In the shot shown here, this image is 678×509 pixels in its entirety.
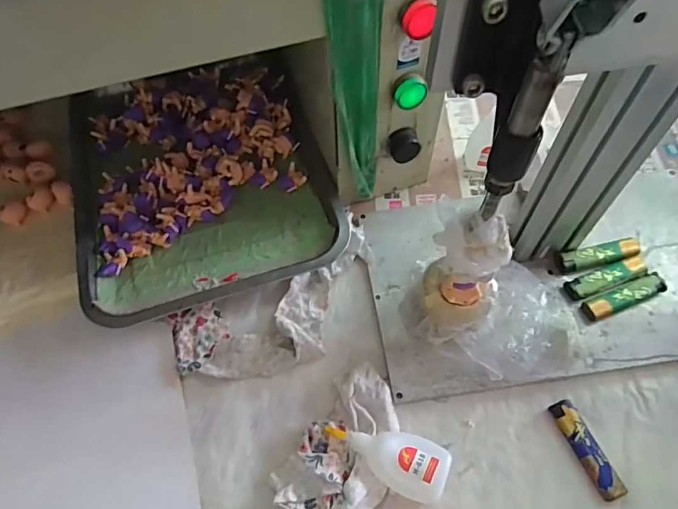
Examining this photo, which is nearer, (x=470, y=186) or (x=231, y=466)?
(x=231, y=466)

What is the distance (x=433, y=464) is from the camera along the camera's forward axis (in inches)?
14.51

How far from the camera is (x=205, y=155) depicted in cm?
52.8

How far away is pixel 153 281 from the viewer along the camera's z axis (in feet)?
1.547

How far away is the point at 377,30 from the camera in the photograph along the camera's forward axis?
0.354 metres

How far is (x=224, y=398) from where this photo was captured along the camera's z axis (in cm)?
42.4

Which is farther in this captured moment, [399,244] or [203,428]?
[399,244]

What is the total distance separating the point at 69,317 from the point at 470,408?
38.7cm

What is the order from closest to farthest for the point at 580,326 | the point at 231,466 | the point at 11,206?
the point at 231,466, the point at 580,326, the point at 11,206

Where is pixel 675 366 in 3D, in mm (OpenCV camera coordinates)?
(304, 102, 428)

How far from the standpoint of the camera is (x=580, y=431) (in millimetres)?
393

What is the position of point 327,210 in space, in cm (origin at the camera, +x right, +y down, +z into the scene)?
(-1.2, -4.4, 48.9)

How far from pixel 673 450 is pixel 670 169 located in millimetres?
304

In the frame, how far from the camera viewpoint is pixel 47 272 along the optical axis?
48.4 centimetres

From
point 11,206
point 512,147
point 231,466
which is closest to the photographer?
point 512,147

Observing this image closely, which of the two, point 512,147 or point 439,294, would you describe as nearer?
point 512,147

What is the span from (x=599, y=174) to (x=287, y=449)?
1.106 feet

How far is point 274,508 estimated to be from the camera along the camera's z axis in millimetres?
374

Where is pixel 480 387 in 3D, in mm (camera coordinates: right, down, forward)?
(125, 118, 417)

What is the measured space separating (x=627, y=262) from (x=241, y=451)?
399 mm

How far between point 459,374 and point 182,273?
0.282 metres

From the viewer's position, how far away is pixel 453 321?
412mm

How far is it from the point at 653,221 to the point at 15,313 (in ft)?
2.119
